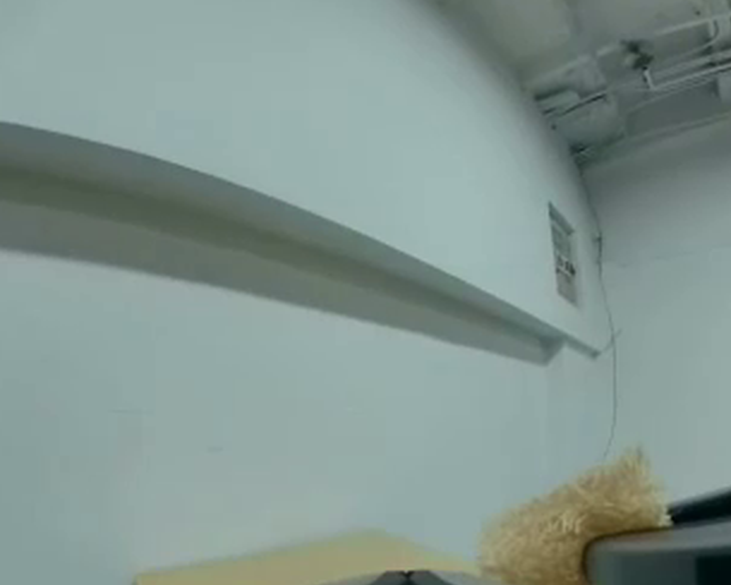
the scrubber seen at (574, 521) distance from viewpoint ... 0.113 metres
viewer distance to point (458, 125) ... 1.288 metres
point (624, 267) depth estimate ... 2.020 metres
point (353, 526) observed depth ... 0.799 metres
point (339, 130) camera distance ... 0.883 metres
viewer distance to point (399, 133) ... 1.040 metres
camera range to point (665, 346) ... 1.712 metres
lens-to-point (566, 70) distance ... 1.762 metres
